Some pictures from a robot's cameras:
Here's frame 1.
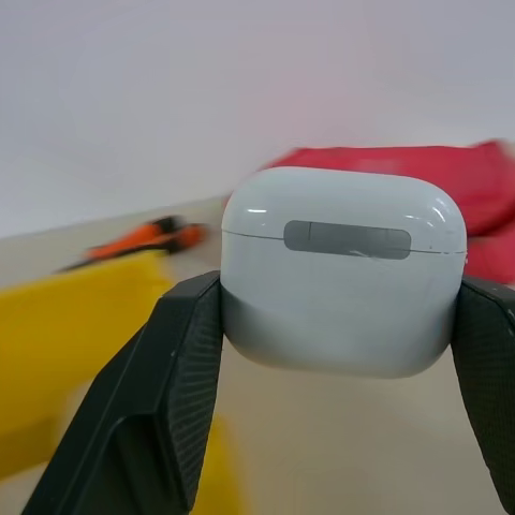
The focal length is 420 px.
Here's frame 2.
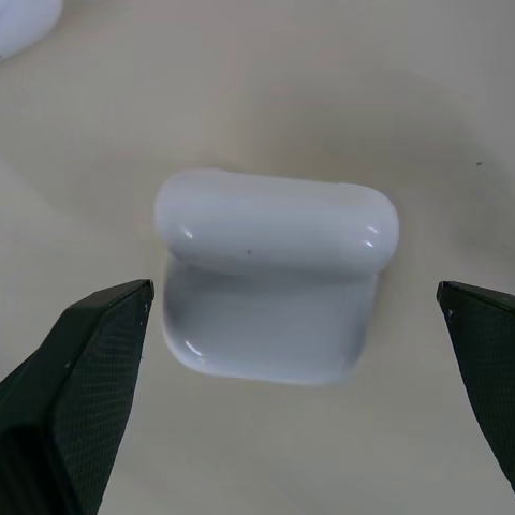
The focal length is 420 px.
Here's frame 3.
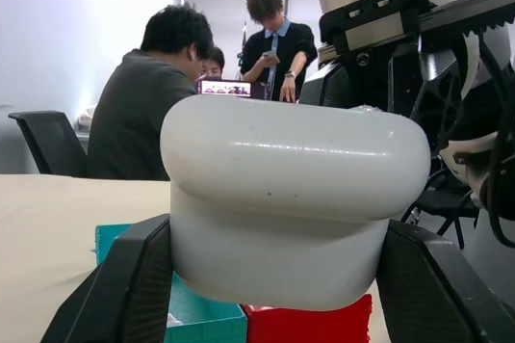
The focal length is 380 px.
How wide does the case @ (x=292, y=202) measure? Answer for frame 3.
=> ~5.0 centimeters
